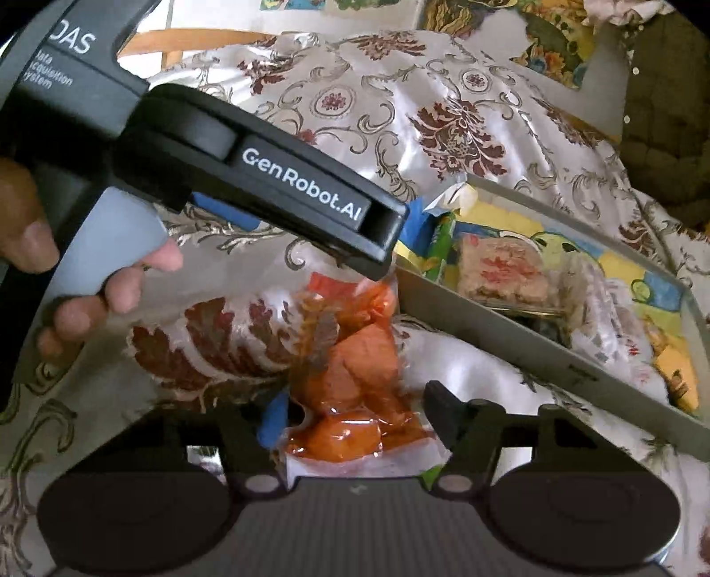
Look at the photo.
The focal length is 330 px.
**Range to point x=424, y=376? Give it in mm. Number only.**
168

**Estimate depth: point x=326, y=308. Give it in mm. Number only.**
179

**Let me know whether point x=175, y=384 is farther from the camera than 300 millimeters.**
no

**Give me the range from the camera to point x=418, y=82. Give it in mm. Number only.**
437

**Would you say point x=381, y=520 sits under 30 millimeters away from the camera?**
no

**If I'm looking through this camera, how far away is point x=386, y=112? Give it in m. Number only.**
0.408

